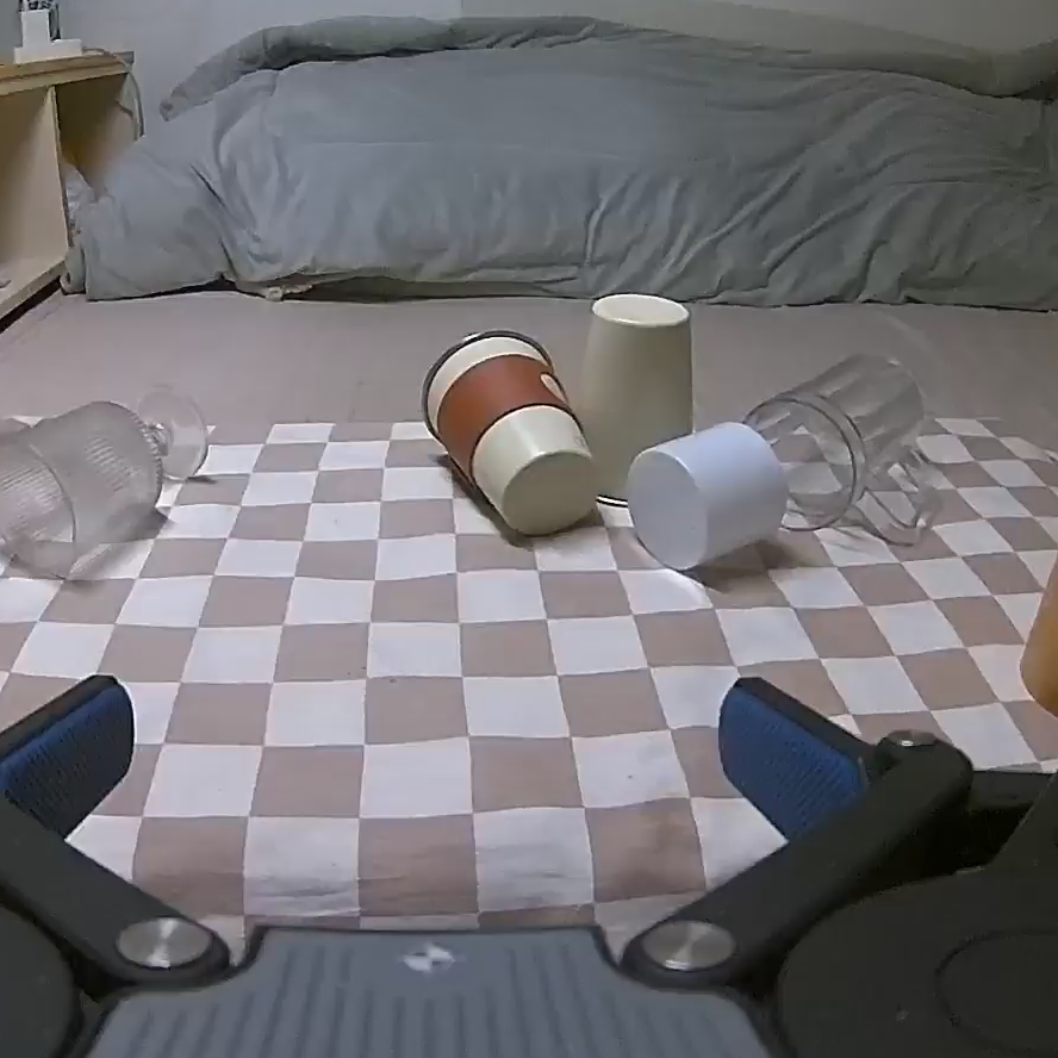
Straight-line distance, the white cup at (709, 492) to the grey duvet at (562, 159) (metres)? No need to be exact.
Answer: 0.82 m
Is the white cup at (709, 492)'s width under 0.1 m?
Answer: yes
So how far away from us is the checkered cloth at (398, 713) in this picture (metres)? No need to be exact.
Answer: 0.35 m
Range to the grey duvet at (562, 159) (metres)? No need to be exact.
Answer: 1.10 m
